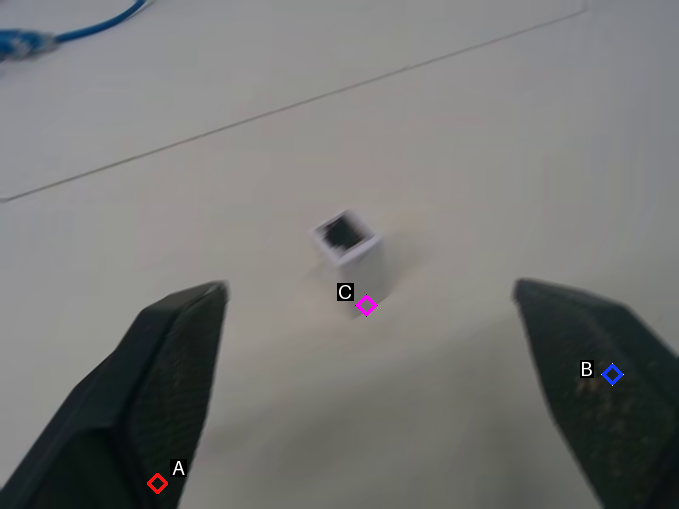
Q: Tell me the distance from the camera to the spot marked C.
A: 15.5 cm.
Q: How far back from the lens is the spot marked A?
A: 6.3 cm.
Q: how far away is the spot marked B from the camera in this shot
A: 6.6 cm.
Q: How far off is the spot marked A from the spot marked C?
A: 10.1 cm.
